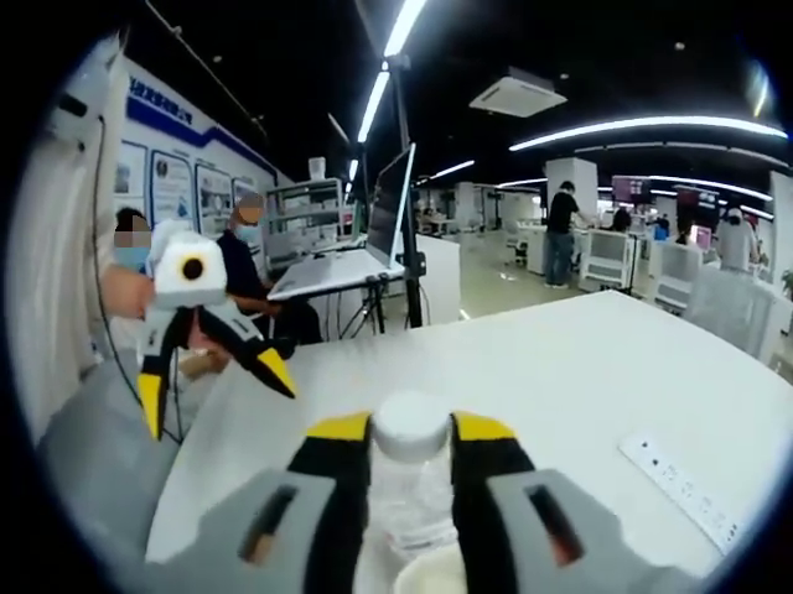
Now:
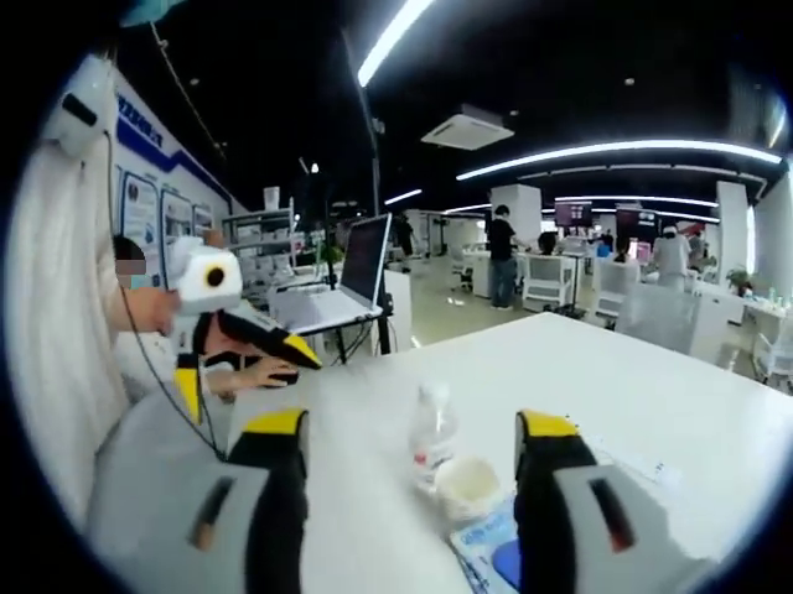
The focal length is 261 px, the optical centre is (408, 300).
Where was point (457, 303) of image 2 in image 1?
[510, 279]
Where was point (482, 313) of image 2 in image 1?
[535, 290]
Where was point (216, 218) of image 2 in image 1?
[260, 190]
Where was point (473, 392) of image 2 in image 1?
[519, 392]
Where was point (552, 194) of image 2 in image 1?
[608, 171]
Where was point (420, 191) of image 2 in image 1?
[473, 162]
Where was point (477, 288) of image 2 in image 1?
[531, 264]
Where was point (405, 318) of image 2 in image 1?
[454, 290]
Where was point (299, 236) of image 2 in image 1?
[350, 209]
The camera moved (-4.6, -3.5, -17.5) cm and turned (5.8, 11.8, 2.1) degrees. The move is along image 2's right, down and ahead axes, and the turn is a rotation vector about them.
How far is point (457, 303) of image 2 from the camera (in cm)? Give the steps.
Same point in image 1: (510, 279)
Lens distortion: small
With the camera's turn undone = (510, 279) rotated by (-5.8, -11.8, -2.1) degrees = (451, 303)
Disparity in x = 451 - 457 = -6 px, too small to triangulate
Depth ≈ 407.6 cm
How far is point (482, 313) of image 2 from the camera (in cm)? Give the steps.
Same point in image 1: (535, 290)
Lens distortion: too large to triangulate
Depth ≈ 353.8 cm
